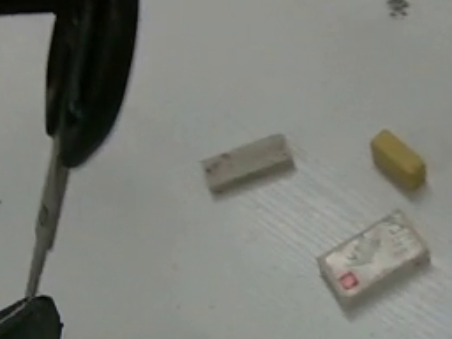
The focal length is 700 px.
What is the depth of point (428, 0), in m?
0.46
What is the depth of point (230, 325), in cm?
38.6
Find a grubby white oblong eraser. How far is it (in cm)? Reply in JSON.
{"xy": [364, 263], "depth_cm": 37.0}
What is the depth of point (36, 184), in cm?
46.0
